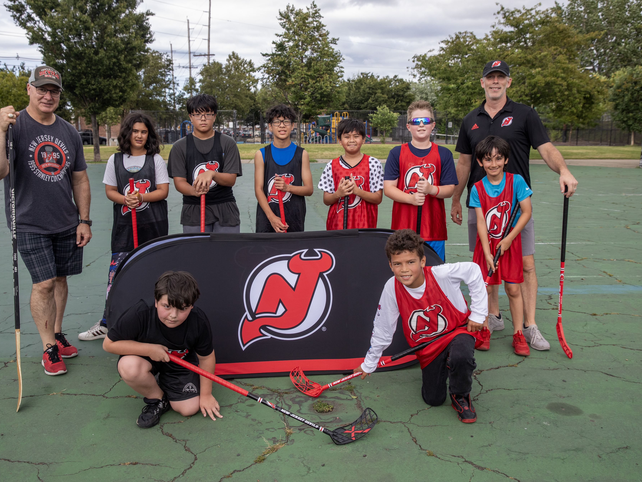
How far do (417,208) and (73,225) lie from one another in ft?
8.78

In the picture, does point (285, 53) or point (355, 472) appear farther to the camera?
point (285, 53)

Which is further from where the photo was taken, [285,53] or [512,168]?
[285,53]

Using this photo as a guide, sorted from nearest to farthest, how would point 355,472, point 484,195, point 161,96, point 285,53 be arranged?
point 355,472 < point 484,195 < point 285,53 < point 161,96

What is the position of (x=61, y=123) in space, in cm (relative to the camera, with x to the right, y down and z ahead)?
(-196, -88, 354)

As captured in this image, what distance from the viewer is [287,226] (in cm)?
404

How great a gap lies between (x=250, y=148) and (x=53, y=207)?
2787 centimetres

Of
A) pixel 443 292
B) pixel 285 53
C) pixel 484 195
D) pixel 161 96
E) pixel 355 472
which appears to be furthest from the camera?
pixel 161 96

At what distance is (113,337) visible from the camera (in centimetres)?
267

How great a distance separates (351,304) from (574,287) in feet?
10.1

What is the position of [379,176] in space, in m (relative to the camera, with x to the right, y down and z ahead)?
(0.49, -0.55, 4.04)

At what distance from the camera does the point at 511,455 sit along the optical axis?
2.49m

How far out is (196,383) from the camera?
289cm

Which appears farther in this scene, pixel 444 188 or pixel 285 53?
pixel 285 53

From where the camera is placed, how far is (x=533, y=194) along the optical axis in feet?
41.8

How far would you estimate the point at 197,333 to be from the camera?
9.02 ft

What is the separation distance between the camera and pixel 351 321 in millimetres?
3371

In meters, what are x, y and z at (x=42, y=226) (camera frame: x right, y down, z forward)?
(-1.99, -0.10, 3.35)

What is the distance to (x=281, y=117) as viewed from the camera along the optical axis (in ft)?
13.2

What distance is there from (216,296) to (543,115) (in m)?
34.6

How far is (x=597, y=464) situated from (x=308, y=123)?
3739cm

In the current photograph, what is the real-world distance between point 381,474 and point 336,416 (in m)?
0.56

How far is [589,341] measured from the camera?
389cm
